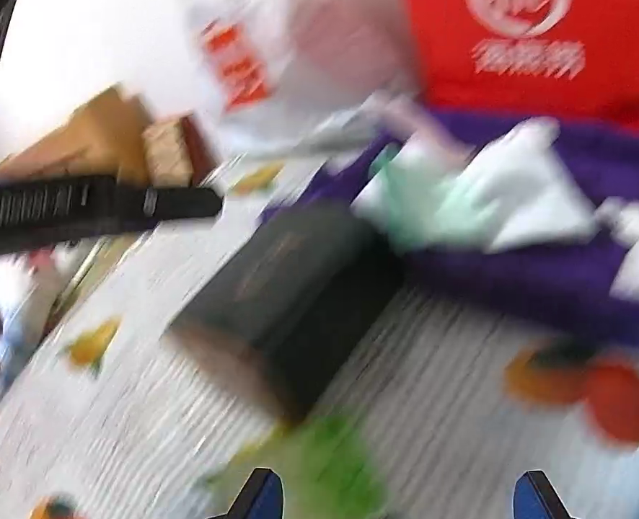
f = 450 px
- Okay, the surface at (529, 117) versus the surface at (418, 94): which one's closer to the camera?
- the surface at (529, 117)
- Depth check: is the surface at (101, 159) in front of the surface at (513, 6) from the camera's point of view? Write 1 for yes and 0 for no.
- 0
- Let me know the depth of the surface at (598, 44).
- 28.5 centimetres
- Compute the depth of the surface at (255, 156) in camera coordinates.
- 55.1 centimetres
